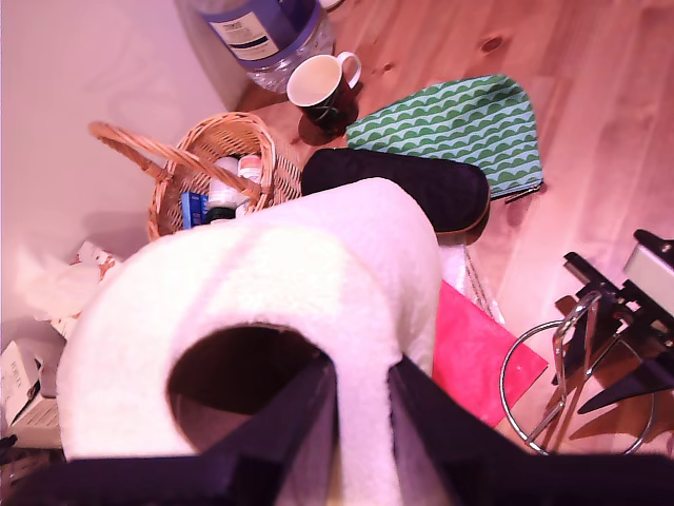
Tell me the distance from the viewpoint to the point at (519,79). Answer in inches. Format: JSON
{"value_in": 24.1}
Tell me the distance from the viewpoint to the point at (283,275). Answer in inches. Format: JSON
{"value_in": 4.4}
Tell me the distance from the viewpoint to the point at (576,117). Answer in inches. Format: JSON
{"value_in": 22.1}
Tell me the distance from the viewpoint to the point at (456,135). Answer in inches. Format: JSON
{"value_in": 23.3}
